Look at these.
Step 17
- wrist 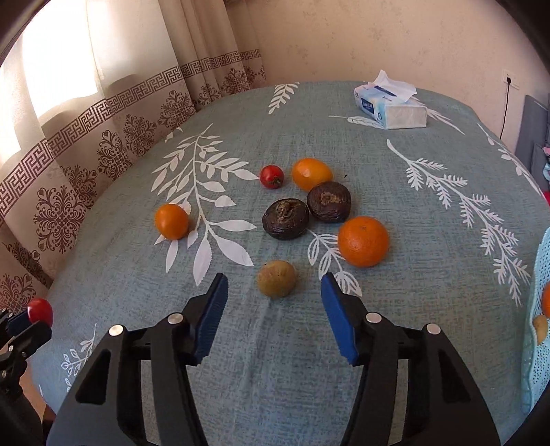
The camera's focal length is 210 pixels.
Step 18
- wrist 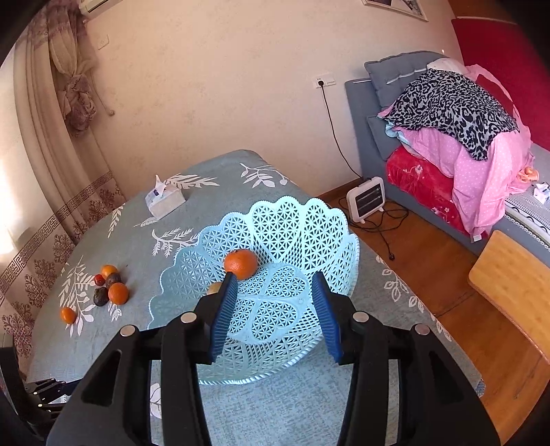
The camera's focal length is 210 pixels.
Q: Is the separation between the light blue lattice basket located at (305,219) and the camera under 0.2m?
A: no
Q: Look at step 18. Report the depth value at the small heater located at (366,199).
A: I'd say 1.308m.
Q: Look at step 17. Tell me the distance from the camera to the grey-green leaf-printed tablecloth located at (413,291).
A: That's 0.126m.
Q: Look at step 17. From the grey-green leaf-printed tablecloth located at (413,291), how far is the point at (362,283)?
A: Best guess: 0.042m.
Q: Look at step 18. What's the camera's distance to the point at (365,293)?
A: I'd estimate 0.189m.
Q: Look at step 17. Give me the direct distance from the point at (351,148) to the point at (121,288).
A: Somewhere around 0.332m.
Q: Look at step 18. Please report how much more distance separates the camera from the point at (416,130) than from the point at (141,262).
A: It's 0.626m deeper.
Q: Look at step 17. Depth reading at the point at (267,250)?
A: The depth is 0.182m.
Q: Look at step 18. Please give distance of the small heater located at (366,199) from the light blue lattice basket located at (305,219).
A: Straight line: 1.229m.
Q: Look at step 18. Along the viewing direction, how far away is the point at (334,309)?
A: 0.085m from the camera.
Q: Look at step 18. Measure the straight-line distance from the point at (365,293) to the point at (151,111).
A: Best guess: 1.404m.
